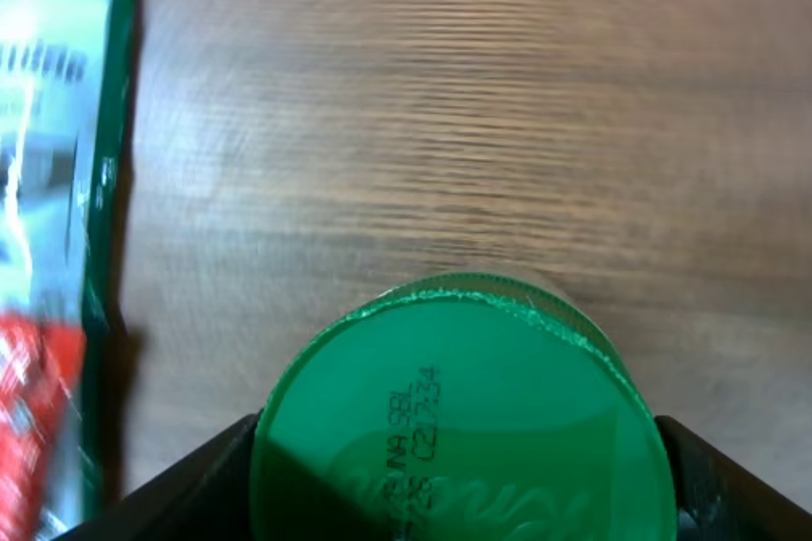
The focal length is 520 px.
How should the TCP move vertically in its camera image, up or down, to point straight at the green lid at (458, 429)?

up

